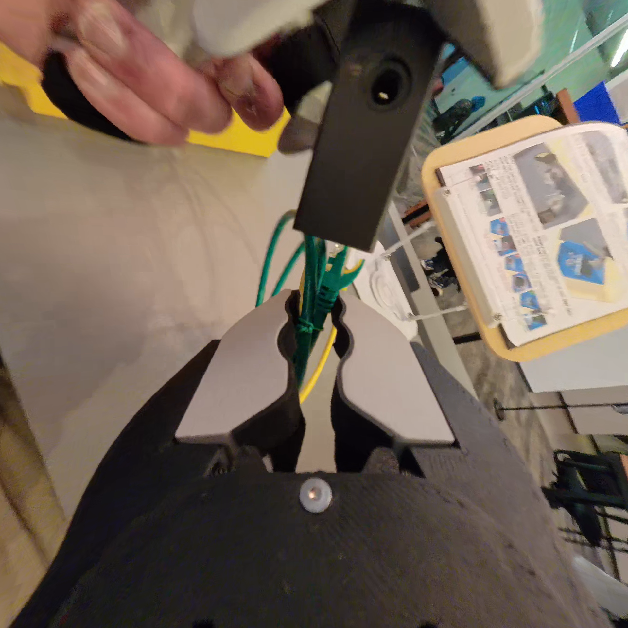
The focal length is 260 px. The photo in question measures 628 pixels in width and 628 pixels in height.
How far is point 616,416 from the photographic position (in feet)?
15.507

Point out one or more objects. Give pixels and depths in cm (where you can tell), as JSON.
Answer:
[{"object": "switch", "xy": [360, 136], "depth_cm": 6.8}, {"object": "picture sheet", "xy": [526, 237], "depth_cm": 38.7}, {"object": "yellow cord", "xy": [319, 369]}, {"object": "green plug boot", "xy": [328, 288], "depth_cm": 11.3}]

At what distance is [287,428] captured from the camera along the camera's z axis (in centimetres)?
7.3

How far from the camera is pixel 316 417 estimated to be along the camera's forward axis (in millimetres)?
323

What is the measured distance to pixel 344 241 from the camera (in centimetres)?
7.8

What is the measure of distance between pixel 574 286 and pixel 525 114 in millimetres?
5681

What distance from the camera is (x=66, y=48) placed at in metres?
0.098

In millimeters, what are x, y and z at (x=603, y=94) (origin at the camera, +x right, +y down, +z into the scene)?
(1227, -931, 1117)

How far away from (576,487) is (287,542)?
311.0 centimetres

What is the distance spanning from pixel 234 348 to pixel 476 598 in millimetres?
77

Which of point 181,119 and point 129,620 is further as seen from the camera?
point 181,119

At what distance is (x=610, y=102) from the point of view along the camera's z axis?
1.107 meters

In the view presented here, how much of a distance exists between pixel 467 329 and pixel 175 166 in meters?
3.386

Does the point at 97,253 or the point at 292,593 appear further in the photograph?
the point at 97,253

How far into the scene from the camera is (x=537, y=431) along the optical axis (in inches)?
152.40

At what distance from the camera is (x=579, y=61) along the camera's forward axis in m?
3.361

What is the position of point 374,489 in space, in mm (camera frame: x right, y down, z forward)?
(11, 33, 50)

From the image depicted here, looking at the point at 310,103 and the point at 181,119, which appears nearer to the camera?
the point at 181,119
